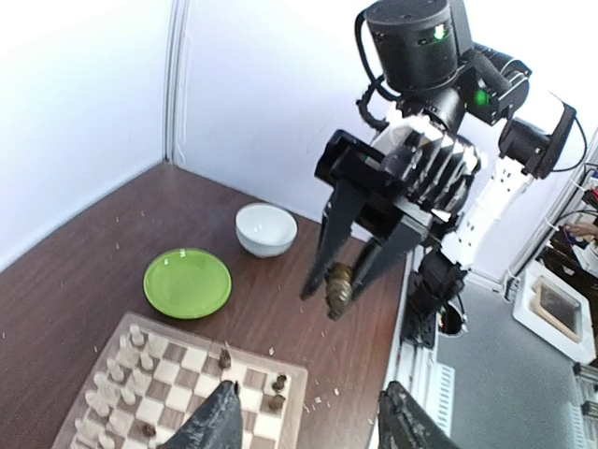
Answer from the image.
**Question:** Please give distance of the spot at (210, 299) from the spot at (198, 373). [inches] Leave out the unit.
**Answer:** 5.6

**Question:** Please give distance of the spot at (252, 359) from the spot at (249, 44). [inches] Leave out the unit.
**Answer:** 26.2

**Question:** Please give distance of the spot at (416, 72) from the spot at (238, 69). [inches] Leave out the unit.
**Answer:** 25.0

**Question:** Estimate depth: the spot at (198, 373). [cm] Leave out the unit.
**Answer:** 37.6

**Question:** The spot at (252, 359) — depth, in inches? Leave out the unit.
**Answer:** 16.3

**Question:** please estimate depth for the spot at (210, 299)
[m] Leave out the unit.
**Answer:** 0.495

